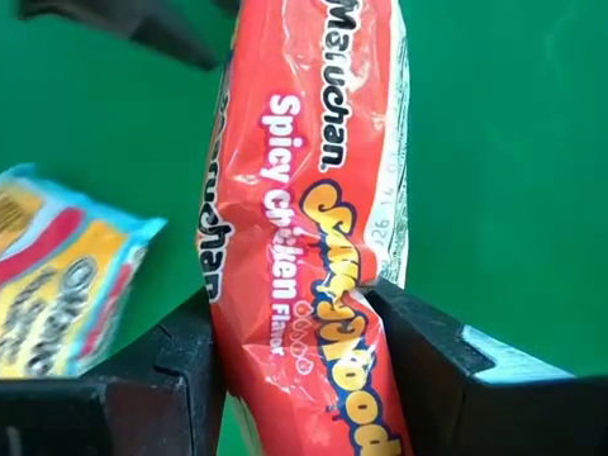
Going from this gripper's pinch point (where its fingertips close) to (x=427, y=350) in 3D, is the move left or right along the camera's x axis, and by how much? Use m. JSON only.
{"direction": "right", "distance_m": 0.020}

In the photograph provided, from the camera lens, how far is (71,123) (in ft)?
0.825

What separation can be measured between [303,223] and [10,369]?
0.208 meters

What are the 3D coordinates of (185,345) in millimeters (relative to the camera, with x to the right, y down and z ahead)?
(-19, 19, 66)

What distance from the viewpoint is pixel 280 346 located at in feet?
0.255

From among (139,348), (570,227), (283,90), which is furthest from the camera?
(570,227)

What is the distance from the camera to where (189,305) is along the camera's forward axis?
0.082 meters

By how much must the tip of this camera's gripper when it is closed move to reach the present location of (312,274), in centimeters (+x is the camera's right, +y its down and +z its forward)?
(0.1, -1.0, -3.0)

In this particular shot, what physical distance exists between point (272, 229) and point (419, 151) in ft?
0.377

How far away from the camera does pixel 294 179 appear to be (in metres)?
0.082

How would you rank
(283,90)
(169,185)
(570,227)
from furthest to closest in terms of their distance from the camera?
(169,185)
(570,227)
(283,90)

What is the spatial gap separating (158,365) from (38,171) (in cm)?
26.3

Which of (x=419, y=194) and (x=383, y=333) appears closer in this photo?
(x=383, y=333)

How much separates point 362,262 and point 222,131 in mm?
40

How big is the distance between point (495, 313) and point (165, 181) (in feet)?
0.566

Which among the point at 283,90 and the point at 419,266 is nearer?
the point at 283,90

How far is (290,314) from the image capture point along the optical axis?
77 millimetres

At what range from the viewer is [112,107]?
0.239 meters

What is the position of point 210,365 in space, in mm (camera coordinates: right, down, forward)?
(-16, 24, 70)

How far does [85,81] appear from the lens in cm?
24.8

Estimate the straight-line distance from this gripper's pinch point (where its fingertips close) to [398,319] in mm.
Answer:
32

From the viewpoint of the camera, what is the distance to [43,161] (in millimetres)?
260

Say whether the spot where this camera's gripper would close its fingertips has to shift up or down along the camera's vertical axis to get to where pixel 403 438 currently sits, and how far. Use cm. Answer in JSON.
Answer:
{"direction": "down", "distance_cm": 2.1}

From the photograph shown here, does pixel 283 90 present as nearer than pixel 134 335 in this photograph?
Yes

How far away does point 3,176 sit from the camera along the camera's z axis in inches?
9.13

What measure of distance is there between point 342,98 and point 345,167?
0.015 m

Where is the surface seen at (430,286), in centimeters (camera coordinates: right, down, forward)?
(5.1, 2.4, 17.4)
